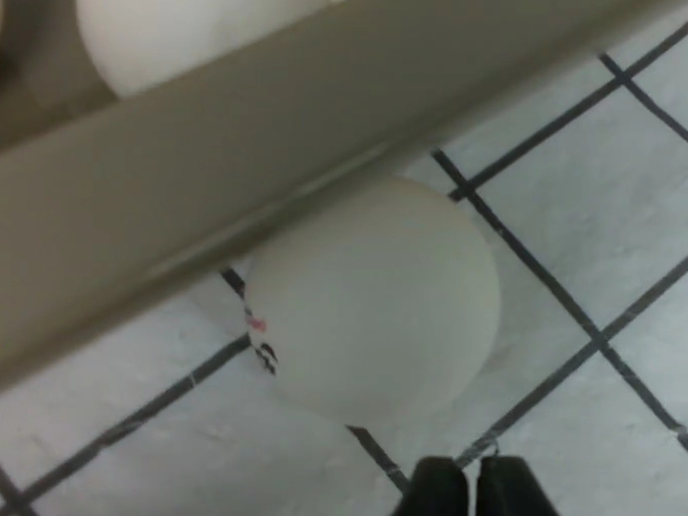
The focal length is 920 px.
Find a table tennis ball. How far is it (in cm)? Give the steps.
Pixel: (344, 313)
Opposite edges: (272, 370), (488, 250)
Size in the image = √((488 − 272)² + (370 − 250)²) = 247 px
Real size ≈ 4.2 cm
Depth = focal length × real size / size in the image = 920 × 4.2 / 247 = 15.6 cm
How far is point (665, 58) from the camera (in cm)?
20.9
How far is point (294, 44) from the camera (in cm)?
7.6
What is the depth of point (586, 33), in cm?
8.7
